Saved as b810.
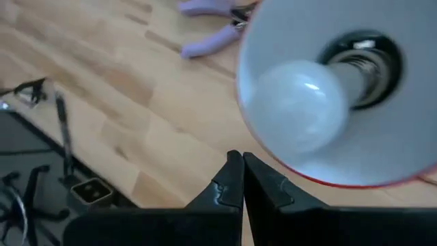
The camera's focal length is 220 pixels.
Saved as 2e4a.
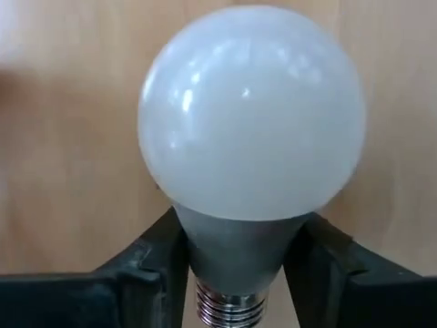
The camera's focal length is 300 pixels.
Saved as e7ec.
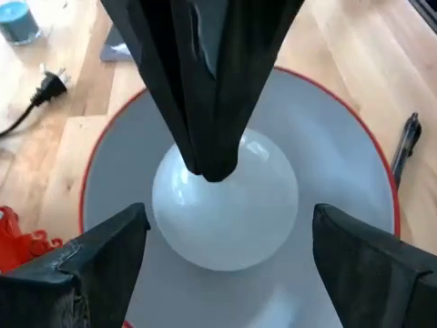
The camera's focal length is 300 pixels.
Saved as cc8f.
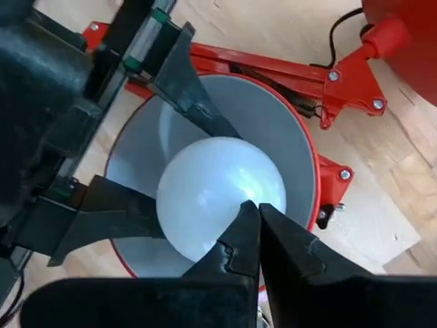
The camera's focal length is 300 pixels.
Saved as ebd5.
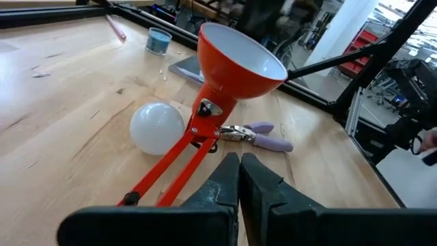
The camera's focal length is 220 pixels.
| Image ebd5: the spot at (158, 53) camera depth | 0.483m |
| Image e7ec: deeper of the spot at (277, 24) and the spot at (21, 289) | the spot at (277, 24) |
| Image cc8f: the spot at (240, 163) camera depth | 0.128m |
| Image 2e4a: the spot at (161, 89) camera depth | 0.070m |
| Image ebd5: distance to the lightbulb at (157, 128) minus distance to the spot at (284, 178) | -0.100m |
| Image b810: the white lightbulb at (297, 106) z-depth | 0.116m |
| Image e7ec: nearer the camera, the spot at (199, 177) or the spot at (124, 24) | the spot at (124, 24) |
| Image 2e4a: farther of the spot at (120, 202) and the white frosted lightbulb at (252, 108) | the spot at (120, 202) |
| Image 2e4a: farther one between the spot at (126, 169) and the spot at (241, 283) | the spot at (126, 169) |
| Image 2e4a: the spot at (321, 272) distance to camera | 0.071m |
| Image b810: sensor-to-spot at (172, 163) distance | 0.303m |
